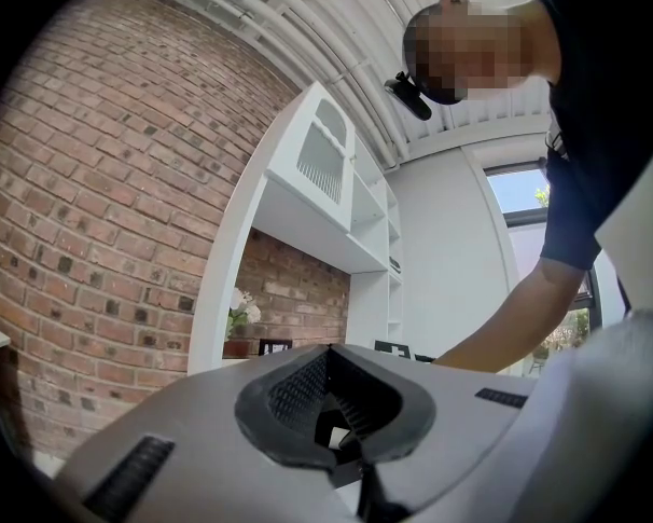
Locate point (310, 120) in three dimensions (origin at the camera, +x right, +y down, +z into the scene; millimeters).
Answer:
(-52, -454, 423)

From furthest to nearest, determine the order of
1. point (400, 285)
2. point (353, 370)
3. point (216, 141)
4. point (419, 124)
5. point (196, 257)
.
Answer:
point (419, 124), point (400, 285), point (216, 141), point (196, 257), point (353, 370)

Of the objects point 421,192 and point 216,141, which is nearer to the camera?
point 216,141

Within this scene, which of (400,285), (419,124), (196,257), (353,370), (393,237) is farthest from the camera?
(419,124)

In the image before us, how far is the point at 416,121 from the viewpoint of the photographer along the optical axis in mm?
1350

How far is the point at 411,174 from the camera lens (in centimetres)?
161.4

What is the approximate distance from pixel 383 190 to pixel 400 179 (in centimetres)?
96.4

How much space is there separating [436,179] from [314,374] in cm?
199.1

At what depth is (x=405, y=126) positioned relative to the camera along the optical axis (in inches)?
56.61

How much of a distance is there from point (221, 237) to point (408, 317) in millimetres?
1364

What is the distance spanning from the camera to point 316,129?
45.5 cm

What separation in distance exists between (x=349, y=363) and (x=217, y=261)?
34.2 centimetres

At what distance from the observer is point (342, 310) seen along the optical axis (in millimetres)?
999

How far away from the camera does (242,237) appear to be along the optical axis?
0.849 feet

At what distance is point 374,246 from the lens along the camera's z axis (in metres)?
0.900

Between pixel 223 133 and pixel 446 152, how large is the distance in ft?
7.064

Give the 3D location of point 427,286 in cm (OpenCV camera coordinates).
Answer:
(82.5, 20.5, 119.7)

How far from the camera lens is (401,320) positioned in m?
0.944

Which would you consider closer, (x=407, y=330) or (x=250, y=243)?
(x=250, y=243)

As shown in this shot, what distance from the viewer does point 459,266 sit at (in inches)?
42.54

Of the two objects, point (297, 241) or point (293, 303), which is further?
point (293, 303)

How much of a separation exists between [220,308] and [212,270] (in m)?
0.147

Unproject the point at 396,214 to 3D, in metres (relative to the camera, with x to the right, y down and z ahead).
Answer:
(0.561, -0.385, 1.224)
